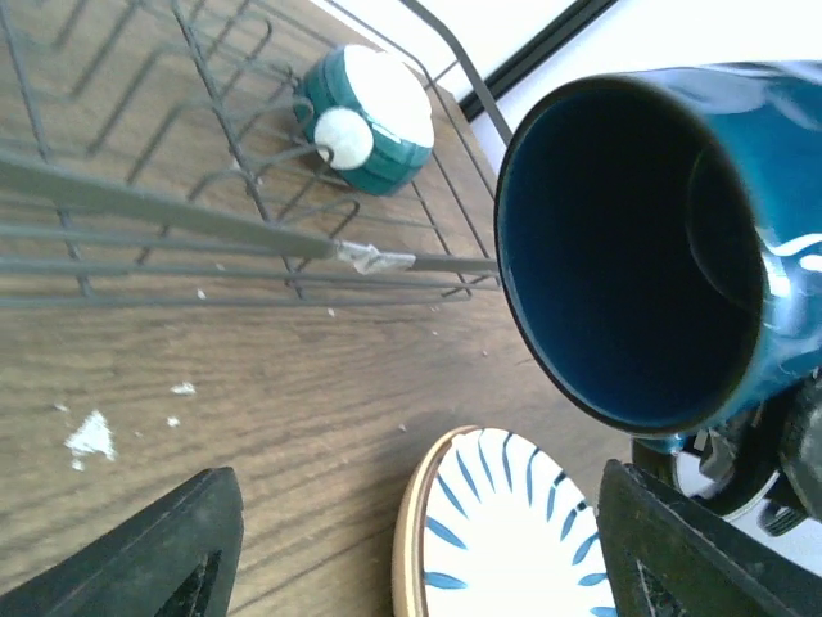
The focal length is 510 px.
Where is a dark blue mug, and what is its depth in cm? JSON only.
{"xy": [658, 224], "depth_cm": 16.8}
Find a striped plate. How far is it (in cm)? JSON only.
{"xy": [497, 539], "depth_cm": 29.6}
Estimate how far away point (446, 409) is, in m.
0.366
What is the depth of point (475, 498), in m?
0.299
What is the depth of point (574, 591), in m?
0.320
